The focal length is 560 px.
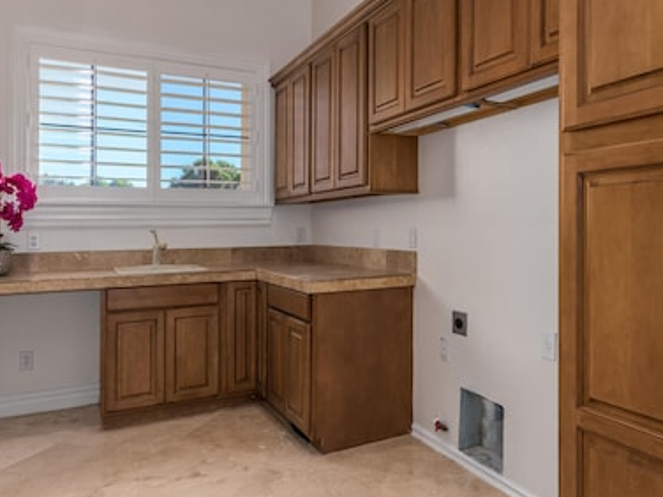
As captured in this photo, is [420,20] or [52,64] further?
[52,64]

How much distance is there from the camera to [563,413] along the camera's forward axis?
1.39 m

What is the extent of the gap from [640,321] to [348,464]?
80.0 inches

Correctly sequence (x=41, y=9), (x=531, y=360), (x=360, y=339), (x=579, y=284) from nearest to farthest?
1. (x=579, y=284)
2. (x=531, y=360)
3. (x=360, y=339)
4. (x=41, y=9)

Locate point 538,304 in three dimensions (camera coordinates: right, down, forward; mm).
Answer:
(893, 237, 2350)

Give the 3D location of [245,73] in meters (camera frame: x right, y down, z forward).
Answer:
(-0.66, -1.38, 4.39)

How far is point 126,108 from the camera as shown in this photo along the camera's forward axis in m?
4.03

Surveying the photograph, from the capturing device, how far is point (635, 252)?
117 centimetres

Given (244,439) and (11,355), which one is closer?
(244,439)

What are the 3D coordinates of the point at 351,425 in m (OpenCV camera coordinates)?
(0.12, 0.96, 3.08)

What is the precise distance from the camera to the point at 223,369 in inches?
147

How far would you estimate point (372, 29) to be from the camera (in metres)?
2.97

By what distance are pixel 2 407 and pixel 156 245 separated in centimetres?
139

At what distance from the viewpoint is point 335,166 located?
3388 millimetres

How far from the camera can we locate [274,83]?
436 cm

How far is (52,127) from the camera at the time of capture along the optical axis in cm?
386

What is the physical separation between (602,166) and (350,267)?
2.67 metres

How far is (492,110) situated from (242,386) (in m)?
2.43

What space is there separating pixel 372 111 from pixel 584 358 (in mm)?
1969

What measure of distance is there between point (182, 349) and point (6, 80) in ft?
6.85

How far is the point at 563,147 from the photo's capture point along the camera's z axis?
1.35 m

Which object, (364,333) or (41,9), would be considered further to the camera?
(41,9)

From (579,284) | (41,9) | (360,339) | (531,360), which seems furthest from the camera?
(41,9)
